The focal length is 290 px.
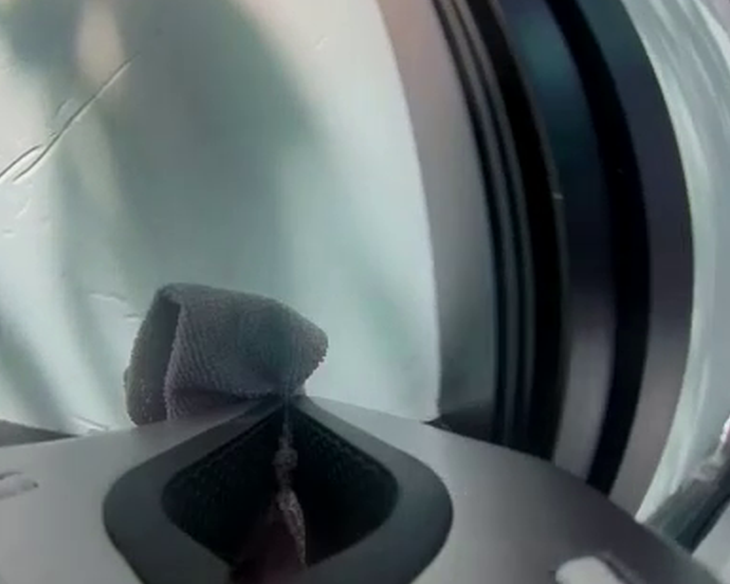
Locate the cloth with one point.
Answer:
(224, 349)

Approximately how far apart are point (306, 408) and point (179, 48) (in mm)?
205

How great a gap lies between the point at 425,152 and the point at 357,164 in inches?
1.45

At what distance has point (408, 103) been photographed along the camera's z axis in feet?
0.47

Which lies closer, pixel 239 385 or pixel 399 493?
pixel 399 493

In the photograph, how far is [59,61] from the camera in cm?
8.4

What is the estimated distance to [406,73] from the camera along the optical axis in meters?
0.14

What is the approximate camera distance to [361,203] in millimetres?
147

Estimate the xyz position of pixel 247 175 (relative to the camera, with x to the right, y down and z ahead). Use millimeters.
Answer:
(-59, -61, 131)

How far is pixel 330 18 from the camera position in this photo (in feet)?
0.42

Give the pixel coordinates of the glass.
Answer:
[186, 103]

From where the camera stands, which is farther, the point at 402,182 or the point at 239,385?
the point at 402,182

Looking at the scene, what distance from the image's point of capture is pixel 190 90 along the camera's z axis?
11.6 centimetres

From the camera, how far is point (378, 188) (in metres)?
0.15

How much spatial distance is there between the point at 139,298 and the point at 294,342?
101 mm

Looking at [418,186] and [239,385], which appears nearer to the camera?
[239,385]

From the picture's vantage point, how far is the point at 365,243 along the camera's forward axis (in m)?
0.15

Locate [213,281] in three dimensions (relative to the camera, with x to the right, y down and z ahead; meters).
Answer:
(-0.078, -0.004, 0.133)

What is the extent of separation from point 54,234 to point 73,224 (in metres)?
0.02
